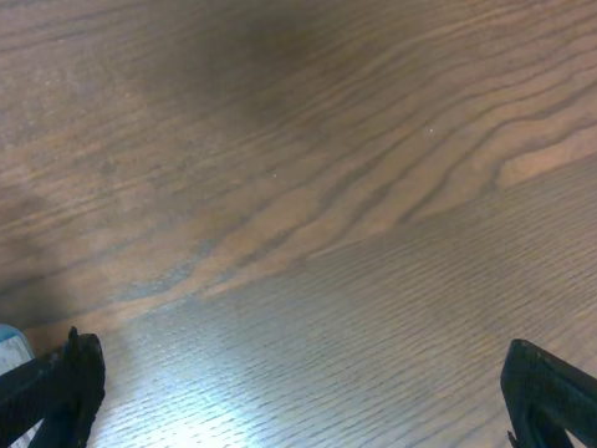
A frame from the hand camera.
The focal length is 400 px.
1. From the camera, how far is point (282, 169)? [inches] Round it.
11
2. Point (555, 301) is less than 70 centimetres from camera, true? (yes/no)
yes
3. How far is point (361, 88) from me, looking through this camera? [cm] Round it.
28
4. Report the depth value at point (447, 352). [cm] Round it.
28
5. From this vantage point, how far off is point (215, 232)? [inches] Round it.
11
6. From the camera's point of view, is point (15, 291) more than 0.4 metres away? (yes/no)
no
